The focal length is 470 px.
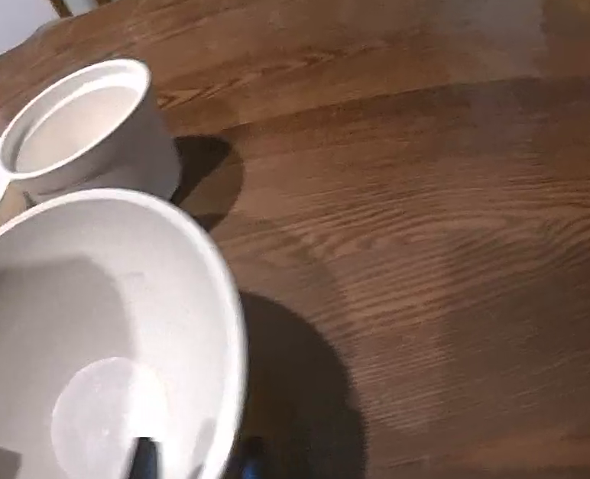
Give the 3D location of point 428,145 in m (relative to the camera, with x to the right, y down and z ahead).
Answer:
(0.067, -0.048, 0.227)

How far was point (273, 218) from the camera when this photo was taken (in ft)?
0.699

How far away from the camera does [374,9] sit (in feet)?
1.074

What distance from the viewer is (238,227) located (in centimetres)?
21.4

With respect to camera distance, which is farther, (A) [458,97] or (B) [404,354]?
(A) [458,97]

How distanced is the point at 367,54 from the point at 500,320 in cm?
19.2

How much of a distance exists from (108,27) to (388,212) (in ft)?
1.218

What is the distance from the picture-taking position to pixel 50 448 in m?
0.154

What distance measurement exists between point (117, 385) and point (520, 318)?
159 millimetres

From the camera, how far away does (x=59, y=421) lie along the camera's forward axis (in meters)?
0.161

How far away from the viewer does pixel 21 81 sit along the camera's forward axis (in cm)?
39.7

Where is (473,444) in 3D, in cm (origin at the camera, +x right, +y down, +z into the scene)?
(6.3, 6.4, 13.9)

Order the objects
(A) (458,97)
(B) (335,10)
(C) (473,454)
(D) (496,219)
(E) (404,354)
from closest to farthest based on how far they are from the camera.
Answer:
(C) (473,454) → (E) (404,354) → (D) (496,219) → (A) (458,97) → (B) (335,10)

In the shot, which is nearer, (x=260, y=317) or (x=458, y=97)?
(x=260, y=317)

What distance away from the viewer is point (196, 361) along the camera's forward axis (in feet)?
0.497

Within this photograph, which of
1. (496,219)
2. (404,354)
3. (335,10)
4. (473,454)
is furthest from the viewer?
(335,10)

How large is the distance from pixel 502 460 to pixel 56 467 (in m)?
0.165

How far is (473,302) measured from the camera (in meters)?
0.172

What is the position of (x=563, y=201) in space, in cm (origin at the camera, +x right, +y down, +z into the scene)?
(12.5, -2.3, 19.4)

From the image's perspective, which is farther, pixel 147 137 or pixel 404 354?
pixel 147 137

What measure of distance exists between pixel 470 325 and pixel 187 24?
1.101 ft

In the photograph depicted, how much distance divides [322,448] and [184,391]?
0.052 m

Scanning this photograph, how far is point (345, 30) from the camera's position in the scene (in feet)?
1.024
